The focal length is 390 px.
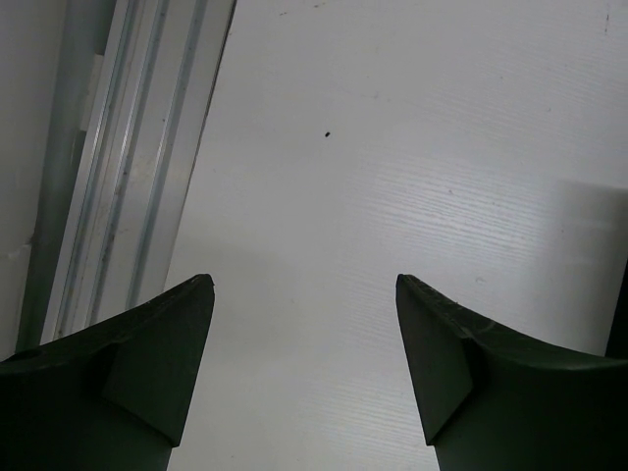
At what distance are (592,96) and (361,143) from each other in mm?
196

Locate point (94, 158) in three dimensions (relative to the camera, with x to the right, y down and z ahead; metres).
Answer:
(-0.187, -0.069, 0.320)

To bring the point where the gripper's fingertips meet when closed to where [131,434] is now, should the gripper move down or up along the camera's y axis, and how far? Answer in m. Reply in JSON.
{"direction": "down", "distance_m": 0.027}

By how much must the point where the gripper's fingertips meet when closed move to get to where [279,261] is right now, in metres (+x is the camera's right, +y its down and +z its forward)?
(-0.024, 0.000, 0.160)

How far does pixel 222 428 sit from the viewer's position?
12.36 inches

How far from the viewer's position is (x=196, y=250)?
1.007 feet

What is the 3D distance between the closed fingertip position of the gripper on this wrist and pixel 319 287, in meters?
0.164

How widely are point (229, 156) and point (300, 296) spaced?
0.413 ft

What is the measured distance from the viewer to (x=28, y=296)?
352mm

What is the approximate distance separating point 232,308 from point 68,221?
0.539ft

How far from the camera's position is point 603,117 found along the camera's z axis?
0.315 m

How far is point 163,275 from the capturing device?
315 millimetres

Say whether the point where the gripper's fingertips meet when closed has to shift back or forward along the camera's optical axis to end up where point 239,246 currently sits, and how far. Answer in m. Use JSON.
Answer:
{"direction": "forward", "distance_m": 0.159}

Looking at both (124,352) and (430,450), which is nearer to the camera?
(124,352)

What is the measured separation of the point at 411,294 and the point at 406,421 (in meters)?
0.240

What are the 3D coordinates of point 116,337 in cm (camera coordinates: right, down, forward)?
(-4.5, 2.2, 8.6)

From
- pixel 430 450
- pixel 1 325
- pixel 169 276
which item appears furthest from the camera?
pixel 1 325

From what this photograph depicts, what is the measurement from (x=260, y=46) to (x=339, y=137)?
0.095 m

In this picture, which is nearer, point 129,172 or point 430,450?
point 430,450

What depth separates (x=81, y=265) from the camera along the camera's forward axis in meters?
0.322

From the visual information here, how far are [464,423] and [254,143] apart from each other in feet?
0.868

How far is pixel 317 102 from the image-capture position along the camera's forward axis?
0.305 meters

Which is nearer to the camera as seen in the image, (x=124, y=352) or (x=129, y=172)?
(x=124, y=352)

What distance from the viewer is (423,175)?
31.1 cm

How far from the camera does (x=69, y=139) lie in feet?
1.130

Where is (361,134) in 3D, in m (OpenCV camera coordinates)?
(0.036, -0.085, 0.308)

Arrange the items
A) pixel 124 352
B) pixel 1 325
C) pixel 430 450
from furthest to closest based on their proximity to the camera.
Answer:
pixel 1 325 > pixel 430 450 > pixel 124 352
